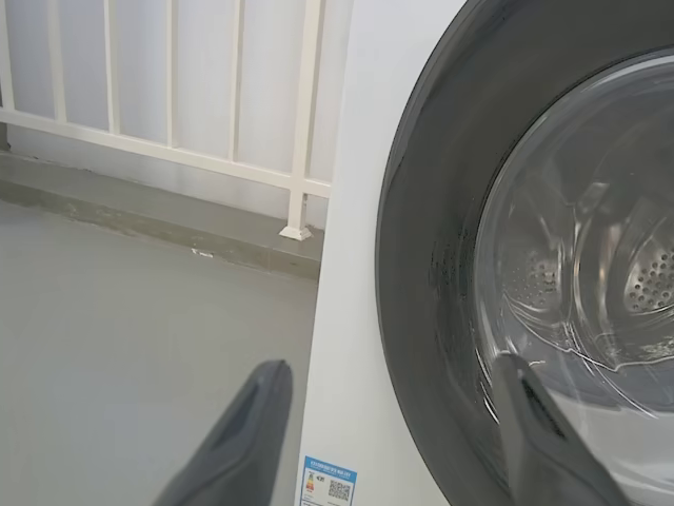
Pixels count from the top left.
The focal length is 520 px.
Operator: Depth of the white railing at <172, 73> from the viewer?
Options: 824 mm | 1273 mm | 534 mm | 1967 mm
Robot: 1273 mm
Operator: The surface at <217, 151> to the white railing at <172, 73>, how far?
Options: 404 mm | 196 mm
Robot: 196 mm
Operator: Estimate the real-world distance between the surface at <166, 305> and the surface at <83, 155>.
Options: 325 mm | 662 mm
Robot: 662 mm
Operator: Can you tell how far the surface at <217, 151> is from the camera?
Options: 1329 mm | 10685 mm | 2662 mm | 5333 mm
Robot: 1329 mm
